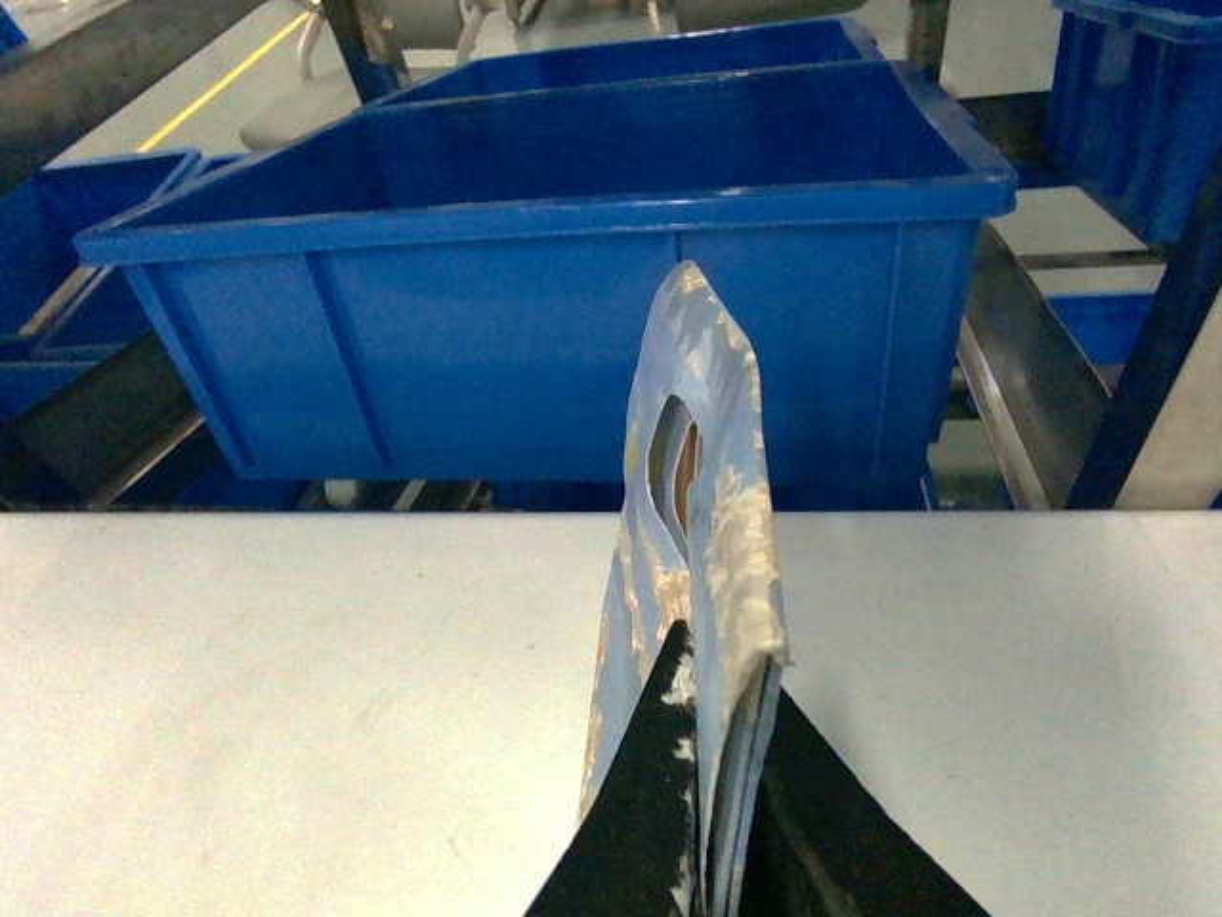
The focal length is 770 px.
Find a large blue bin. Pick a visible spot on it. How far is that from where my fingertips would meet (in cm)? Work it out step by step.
Where the fingertips would meet: at (695, 652), depth ≈ 10.0 cm
Large blue bin: at (409, 295), depth ≈ 39.1 cm
Forward = object depth - fingertip depth = 39.1 - 10.0 = 29.1 cm
Right of the fingertips ≈ -12.0 cm
Down from the fingertips ≈ -11.6 cm
Straight-line distance = √(forward² + right² + down²) = √(29.1² + (-12.0)² + (-11.6)²) = 33.5 cm
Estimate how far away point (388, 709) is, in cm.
32.6
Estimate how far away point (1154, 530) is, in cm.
33.0
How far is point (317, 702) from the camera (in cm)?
33.4
